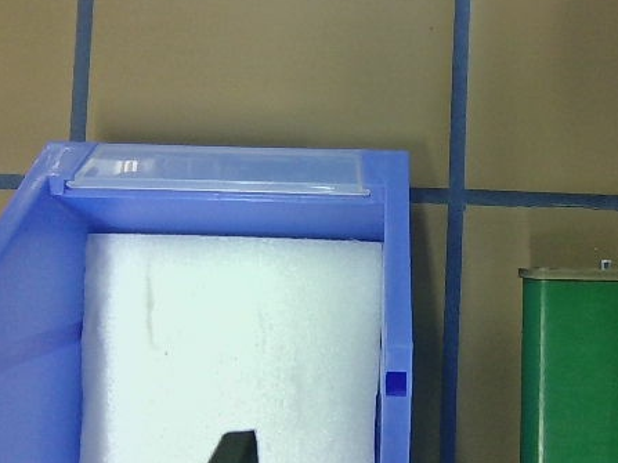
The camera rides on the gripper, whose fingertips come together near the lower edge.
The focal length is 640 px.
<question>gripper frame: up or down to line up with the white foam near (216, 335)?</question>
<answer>Down.</answer>
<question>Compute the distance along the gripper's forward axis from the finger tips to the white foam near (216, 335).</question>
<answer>207 mm.</answer>
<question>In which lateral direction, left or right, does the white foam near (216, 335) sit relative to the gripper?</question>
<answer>Left.</answer>
